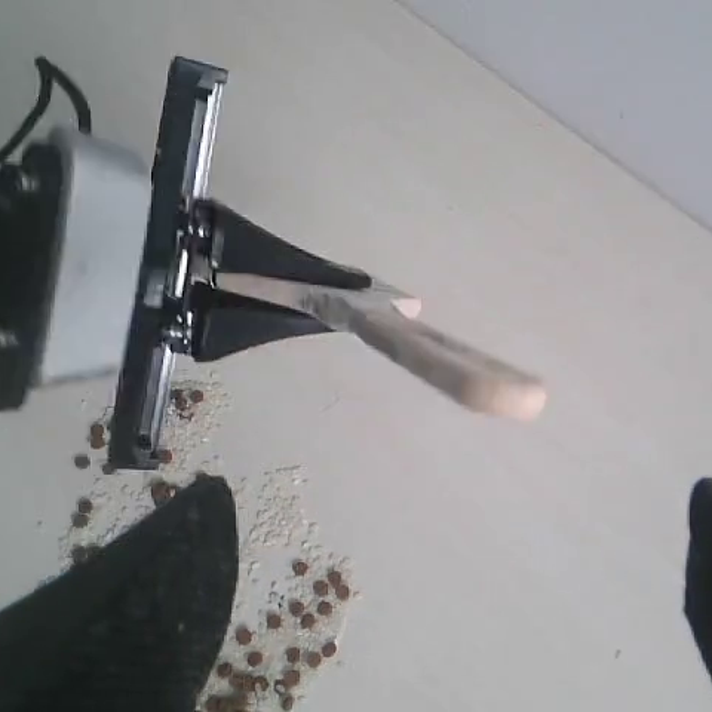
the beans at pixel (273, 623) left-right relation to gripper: left
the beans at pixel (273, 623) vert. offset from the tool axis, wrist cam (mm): down by 224
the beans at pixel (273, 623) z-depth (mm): 410
